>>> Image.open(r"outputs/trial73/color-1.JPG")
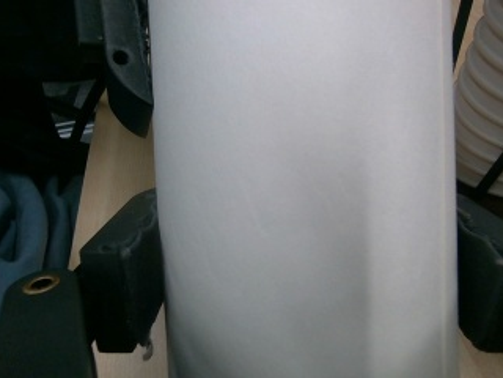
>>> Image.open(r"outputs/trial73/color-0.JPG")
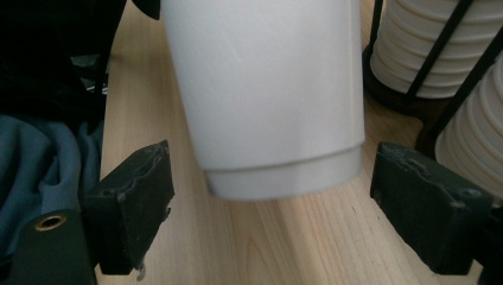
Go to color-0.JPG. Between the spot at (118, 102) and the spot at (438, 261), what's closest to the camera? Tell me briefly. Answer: The closer one is the spot at (438, 261).
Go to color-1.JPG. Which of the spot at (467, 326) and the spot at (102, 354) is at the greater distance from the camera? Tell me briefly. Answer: The spot at (102, 354) is further away.
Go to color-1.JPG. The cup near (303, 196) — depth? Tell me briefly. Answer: I'd estimate 2.3 in.
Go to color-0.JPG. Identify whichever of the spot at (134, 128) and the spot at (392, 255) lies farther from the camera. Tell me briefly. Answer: The spot at (134, 128) is more distant.
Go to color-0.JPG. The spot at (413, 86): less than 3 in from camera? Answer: No.
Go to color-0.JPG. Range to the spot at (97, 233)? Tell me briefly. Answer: It's 2.6 in away.
